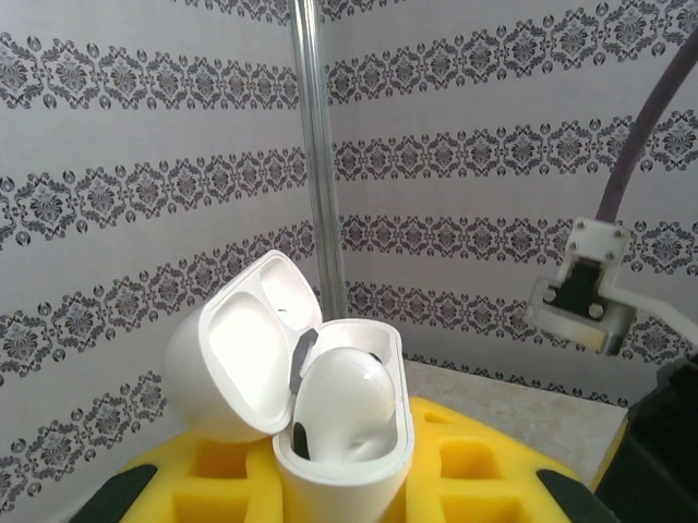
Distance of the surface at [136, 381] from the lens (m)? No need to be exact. approx. 0.55 m
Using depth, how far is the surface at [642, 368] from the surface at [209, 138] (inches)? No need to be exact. approx. 28 in
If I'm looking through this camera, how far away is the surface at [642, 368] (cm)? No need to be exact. approx. 60 cm
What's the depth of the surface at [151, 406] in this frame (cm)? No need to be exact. approx. 57 cm
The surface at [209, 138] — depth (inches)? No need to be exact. approx. 24 in
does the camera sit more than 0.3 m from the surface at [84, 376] yes
